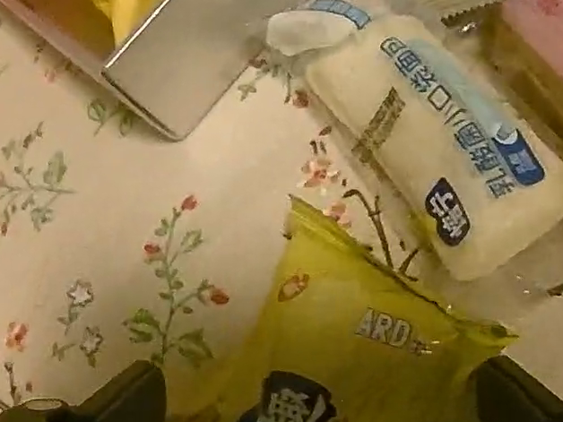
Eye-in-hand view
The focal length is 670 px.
If this photo were rotated 180 degrees, which would then sit nearer the top edge, the yellow-green packet at x=332, y=415 or the white-and-blue bun pack? The yellow-green packet
Which way should I push the yellow-green packet at x=332, y=415 to get it farther from the white-and-blue bun pack: left or right, from the camera's view? Left
Which side of the frame, right or left, would you cut away to lose the yellow-green packet at x=332, y=415 while keeping the white-and-blue bun pack? Left
